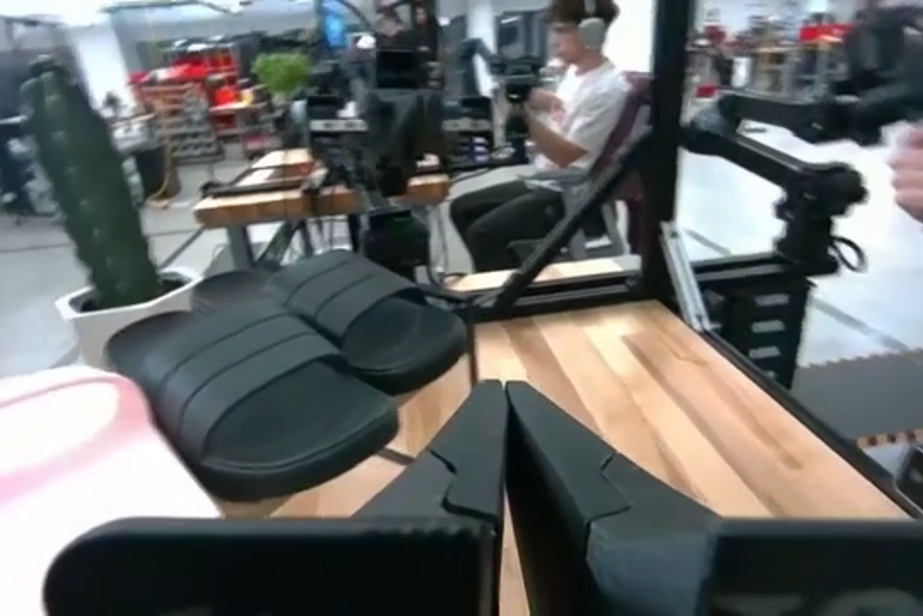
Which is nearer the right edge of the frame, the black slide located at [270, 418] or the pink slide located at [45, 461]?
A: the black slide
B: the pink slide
A
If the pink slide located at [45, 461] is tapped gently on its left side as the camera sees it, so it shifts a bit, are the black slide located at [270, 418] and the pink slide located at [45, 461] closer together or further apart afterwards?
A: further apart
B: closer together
B
